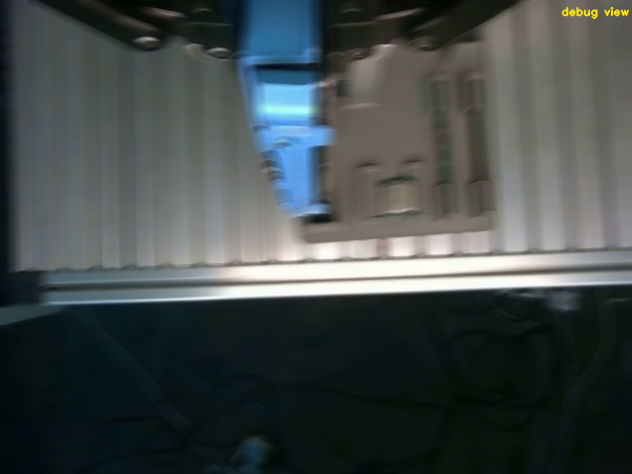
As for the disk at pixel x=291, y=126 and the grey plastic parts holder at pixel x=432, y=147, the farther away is the grey plastic parts holder.
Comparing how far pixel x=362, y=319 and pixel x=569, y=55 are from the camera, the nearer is pixel x=569, y=55.
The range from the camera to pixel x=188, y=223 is 0.434 metres.
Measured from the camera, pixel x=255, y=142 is 0.432 metres away.
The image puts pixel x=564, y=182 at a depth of 0.412 metres.
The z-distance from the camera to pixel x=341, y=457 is 1.242 metres.
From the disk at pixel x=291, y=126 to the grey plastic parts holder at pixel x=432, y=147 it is 0.326 metres.
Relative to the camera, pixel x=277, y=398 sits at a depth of 1.262 metres.
